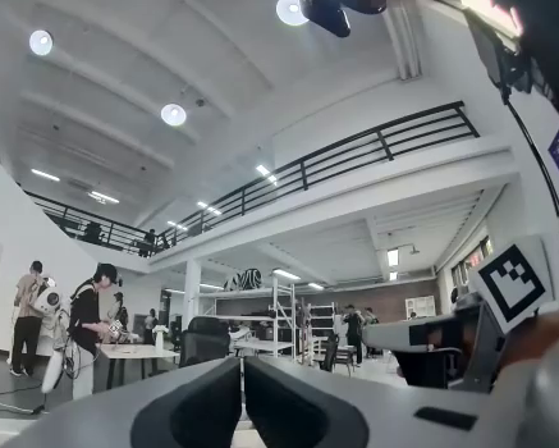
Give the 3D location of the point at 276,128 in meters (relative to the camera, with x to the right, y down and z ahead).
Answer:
(-0.002, -1.956, 3.898)

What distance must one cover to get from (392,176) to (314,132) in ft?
5.789

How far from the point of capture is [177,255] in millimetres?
3929

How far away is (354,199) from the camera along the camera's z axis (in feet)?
7.813

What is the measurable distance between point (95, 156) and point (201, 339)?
630.7 centimetres

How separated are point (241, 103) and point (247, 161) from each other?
1598mm

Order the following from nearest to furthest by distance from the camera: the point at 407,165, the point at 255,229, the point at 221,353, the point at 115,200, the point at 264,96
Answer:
the point at 221,353
the point at 407,165
the point at 255,229
the point at 264,96
the point at 115,200

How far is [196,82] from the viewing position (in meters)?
3.482

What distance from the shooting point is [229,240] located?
3.209 m

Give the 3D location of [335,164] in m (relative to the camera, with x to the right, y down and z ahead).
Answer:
(0.842, -0.885, 2.910)

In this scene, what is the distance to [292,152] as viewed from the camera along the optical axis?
352.0cm

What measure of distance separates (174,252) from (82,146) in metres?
4.429

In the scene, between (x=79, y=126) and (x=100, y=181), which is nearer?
(x=79, y=126)

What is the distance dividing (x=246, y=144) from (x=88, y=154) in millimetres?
4782

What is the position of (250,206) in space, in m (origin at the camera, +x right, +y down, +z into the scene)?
(-0.552, -0.338, 3.686)

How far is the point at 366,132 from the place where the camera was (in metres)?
2.798

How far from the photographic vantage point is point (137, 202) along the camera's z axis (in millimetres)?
6114

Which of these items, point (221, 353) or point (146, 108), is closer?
point (221, 353)

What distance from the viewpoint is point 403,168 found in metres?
2.124

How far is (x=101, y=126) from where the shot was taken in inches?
138.18

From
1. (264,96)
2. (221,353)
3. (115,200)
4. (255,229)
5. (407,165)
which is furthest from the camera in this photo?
(115,200)

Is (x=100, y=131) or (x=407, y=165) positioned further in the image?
(x=100, y=131)

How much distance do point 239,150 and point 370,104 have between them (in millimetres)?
2718
